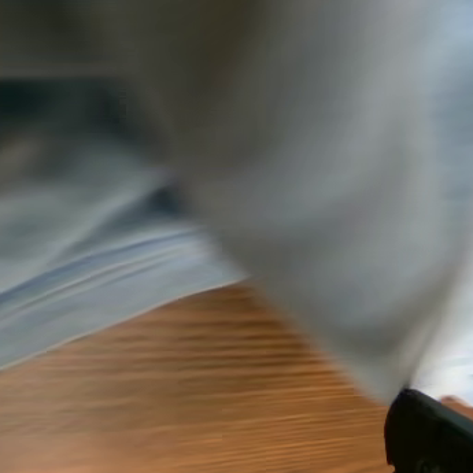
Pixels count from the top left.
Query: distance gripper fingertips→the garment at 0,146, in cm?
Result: 6.2 centimetres in a straight line.
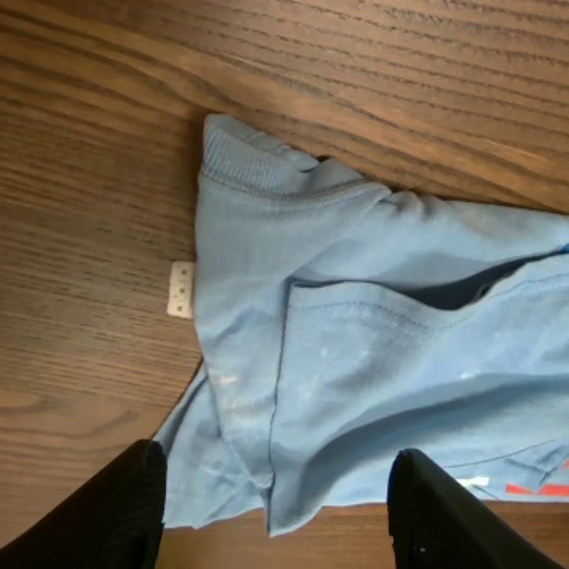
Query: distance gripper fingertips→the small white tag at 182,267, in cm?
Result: 12.9 centimetres in a straight line.
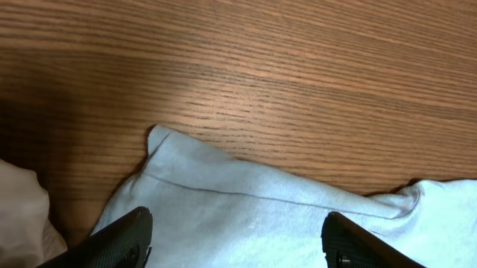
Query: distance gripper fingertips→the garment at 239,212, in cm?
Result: 7.2 centimetres in a straight line.
